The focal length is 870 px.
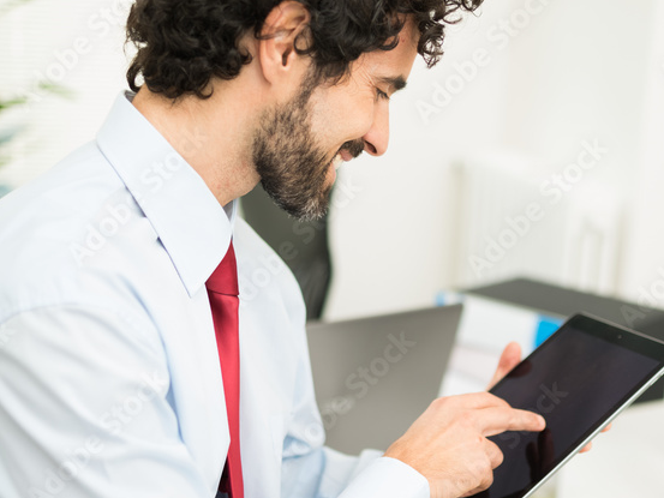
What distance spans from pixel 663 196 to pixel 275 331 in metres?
1.49

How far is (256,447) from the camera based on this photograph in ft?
3.49

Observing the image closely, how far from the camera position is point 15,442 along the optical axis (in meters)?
0.76

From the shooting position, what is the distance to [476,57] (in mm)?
3236

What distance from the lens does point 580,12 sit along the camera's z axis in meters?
2.67

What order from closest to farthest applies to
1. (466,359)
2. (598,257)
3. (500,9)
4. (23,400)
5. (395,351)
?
(23,400) → (395,351) → (466,359) → (598,257) → (500,9)

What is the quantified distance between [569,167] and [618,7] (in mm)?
521

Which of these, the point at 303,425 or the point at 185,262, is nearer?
the point at 185,262

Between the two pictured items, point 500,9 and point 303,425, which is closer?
point 303,425

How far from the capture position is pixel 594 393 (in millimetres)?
1047

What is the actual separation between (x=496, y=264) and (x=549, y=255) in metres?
0.39

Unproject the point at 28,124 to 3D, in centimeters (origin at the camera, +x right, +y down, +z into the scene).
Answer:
(-94, -39, 279)

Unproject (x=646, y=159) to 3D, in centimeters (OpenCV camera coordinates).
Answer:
(84, -24, 225)

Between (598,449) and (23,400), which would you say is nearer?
(23,400)

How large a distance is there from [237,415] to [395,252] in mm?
2416

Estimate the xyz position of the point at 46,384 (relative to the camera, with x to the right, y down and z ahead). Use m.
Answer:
(-0.24, 0.11, 0.75)

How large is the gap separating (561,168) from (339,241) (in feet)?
3.03

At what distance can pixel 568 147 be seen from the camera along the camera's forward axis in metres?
2.76

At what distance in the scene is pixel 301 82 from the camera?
0.97m

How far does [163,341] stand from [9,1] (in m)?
2.38

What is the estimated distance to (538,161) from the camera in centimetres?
295

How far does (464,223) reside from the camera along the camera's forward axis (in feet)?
10.7

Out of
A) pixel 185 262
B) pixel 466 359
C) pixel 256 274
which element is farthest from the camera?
pixel 466 359
